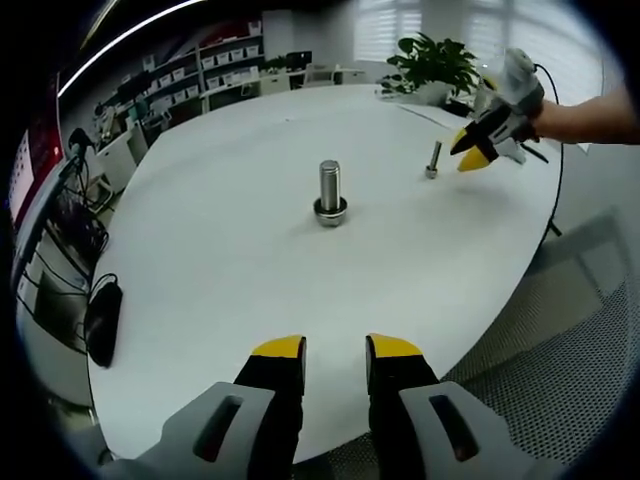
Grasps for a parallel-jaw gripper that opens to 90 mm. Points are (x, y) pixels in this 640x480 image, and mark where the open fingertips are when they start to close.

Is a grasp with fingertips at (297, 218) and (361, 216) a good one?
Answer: No

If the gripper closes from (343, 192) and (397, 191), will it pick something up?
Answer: No

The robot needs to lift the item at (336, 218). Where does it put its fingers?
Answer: [[297, 193], [361, 189]]

